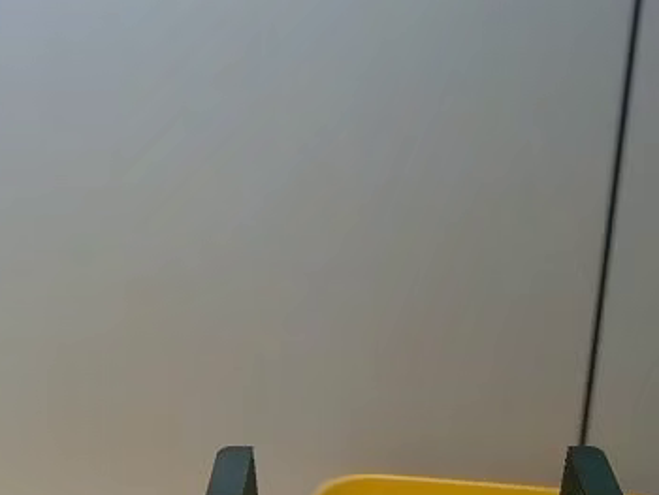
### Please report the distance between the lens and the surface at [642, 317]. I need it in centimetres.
By my estimate, the surface at [642, 317] is 39.3 centimetres from the camera.

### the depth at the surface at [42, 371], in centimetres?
From the viewpoint of this photo, the surface at [42, 371] is 43.3 centimetres away.

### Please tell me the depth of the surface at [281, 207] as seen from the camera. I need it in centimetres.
The distance from the camera to the surface at [281, 207] is 40.7 centimetres.

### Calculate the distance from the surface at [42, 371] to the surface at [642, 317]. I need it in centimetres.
Between the surface at [42, 371] and the surface at [642, 317], the distance is 34.2 centimetres.

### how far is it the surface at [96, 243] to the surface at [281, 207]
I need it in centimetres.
In the real scene, the surface at [96, 243] and the surface at [281, 207] are separated by 10.6 centimetres, point to point.

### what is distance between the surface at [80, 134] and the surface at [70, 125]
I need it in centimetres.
The Euclidean distance from the surface at [80, 134] to the surface at [70, 125] measures 0.7 centimetres.

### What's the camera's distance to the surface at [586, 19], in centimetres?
The image puts the surface at [586, 19] at a depth of 38.2 centimetres.

